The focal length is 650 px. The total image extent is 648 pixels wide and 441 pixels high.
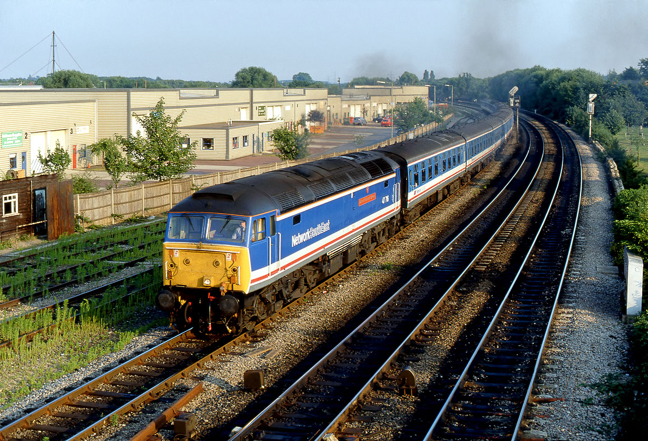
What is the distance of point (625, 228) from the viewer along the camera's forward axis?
20.7 metres

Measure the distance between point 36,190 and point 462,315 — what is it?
17394 mm

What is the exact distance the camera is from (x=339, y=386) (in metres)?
11.9

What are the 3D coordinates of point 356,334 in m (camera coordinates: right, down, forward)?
(0.74, 2.56, 14.60)

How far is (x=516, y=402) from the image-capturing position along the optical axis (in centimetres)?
1123

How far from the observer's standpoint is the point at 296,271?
53.9 ft

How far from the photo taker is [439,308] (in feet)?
54.1

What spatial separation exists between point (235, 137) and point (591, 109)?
118 ft

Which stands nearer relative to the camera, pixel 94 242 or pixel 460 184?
pixel 94 242

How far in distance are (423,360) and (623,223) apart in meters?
11.1

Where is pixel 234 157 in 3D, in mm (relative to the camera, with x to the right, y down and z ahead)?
(-7749, -5386, 56094)

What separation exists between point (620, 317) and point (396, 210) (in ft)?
32.8

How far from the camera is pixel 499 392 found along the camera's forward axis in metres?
11.7

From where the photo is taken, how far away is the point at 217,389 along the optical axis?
11.7 meters

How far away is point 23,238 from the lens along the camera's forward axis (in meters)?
24.5

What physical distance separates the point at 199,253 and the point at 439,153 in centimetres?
1910

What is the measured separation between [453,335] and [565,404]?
152 inches

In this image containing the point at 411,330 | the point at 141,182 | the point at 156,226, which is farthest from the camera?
the point at 141,182

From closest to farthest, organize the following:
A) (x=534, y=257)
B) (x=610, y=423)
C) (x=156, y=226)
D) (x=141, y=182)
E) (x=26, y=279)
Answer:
(x=610, y=423), (x=26, y=279), (x=534, y=257), (x=156, y=226), (x=141, y=182)

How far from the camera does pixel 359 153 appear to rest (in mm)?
23344

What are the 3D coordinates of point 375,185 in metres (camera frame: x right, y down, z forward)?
(1.72, -1.14, 21.55)

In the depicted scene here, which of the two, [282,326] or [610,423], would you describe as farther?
[282,326]

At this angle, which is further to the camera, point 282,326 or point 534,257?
point 534,257
